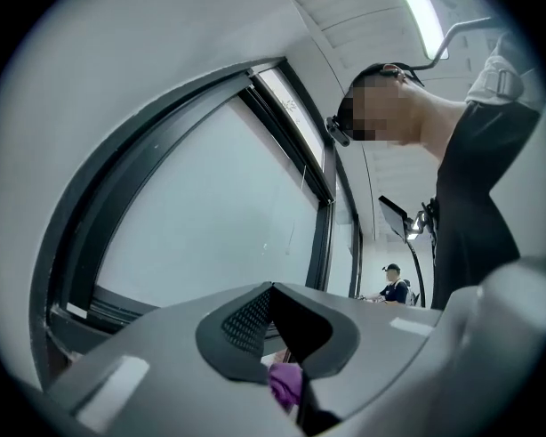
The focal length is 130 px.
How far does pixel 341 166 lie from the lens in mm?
1568

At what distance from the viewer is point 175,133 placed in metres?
0.207

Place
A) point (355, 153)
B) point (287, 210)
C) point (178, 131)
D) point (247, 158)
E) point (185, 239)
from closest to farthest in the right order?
1. point (178, 131)
2. point (185, 239)
3. point (247, 158)
4. point (287, 210)
5. point (355, 153)

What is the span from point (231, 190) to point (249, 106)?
374 millimetres

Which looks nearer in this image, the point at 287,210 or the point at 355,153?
the point at 287,210

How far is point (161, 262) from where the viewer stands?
0.753ft

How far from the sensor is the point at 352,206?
86.04 inches

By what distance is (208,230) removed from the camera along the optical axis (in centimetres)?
32.8

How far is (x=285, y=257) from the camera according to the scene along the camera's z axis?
0.588 meters

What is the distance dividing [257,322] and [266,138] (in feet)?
2.026

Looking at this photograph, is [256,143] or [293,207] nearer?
[256,143]

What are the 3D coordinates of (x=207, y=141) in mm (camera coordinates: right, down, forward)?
(-186, -219, 332)

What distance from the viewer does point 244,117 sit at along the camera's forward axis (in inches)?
17.24

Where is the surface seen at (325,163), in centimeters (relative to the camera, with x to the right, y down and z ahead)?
(48.2, -51.3, 115.2)

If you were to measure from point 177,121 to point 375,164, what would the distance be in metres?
1.933

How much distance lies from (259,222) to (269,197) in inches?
4.71

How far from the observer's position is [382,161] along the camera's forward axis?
129.7cm
